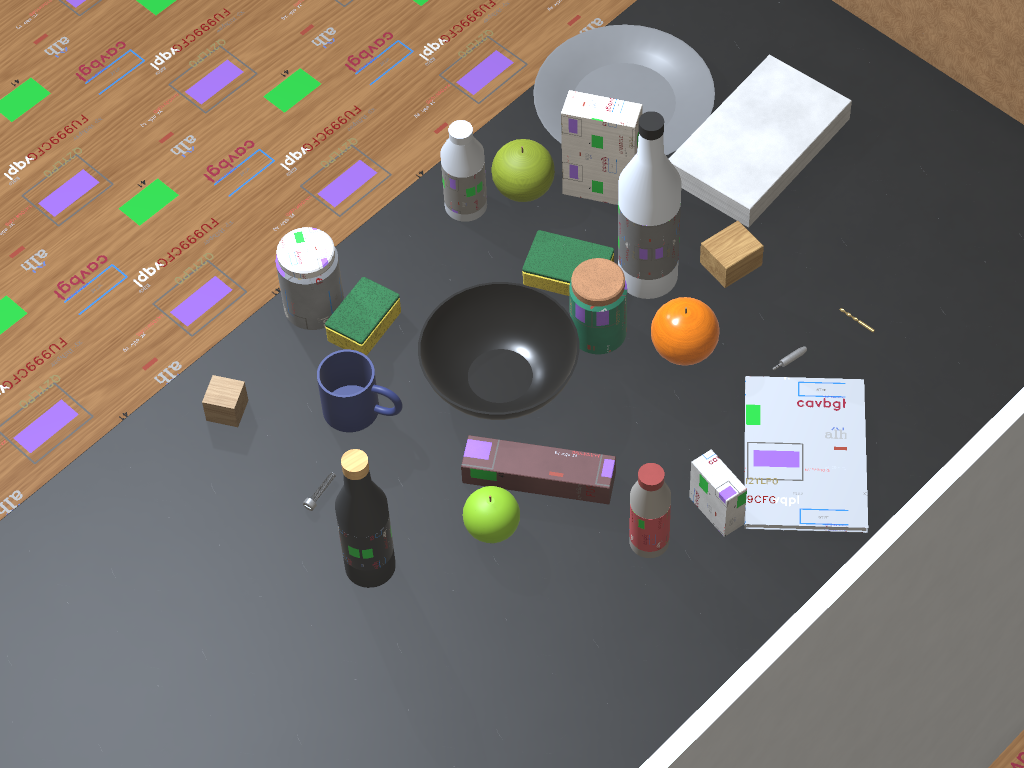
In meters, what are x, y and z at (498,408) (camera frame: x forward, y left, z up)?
(3.132, 0.016, -0.030)

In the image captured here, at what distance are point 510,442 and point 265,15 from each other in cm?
165.0

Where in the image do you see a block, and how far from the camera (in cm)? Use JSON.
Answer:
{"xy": [731, 254], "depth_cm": 320.8}

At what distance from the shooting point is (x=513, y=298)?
3.175 metres

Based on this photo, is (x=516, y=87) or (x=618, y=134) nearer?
(x=618, y=134)

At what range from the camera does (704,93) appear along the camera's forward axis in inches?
133.34

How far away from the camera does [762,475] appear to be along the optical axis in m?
3.060

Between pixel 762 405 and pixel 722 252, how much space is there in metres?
0.216

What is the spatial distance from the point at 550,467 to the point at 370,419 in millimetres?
238

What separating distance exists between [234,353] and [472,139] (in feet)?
1.312

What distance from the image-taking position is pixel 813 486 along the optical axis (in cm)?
305.0

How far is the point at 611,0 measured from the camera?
14.714 ft

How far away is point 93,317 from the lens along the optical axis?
413.3 cm

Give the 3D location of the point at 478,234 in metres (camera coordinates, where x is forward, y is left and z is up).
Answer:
(3.290, 0.043, 0.192)

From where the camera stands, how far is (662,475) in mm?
2903

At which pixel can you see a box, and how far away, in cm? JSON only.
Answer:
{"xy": [759, 140], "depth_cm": 331.4}

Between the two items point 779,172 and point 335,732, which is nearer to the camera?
point 335,732

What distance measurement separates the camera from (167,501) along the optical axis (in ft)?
10.099
